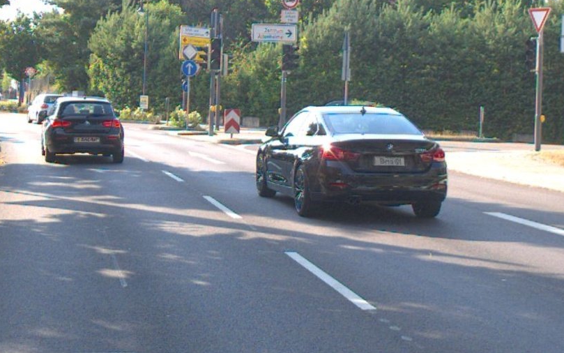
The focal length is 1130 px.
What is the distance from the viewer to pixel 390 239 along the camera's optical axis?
12.7 m

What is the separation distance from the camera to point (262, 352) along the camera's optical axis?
693cm

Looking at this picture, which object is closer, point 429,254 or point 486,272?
point 486,272

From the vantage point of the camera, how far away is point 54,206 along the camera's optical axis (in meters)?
15.4

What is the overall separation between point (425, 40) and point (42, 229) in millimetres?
46511

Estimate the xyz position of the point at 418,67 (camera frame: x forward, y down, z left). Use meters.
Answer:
(57.85, -5.27, -6.85)

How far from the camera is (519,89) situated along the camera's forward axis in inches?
2209

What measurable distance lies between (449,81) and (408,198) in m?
44.4

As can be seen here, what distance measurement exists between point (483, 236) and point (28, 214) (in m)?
5.61

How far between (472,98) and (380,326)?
5007 centimetres

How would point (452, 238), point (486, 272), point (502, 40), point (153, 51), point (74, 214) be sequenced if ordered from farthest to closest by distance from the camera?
point (153, 51)
point (502, 40)
point (74, 214)
point (452, 238)
point (486, 272)

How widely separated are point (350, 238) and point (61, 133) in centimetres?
1276

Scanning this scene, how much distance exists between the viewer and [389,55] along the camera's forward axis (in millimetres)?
58500

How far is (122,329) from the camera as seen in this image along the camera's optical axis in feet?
24.5

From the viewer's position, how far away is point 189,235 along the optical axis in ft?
41.0

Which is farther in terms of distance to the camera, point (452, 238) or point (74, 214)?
point (74, 214)

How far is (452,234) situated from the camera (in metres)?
13.3

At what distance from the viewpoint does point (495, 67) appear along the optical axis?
56.2 metres

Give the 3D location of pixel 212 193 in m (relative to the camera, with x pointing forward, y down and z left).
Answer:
(17.64, 0.26, 1.09)

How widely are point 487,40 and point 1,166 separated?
36872 millimetres

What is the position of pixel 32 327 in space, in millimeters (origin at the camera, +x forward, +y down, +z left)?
(7453, 962, 1660)

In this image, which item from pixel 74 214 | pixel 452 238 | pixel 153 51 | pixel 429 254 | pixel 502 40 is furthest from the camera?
pixel 153 51
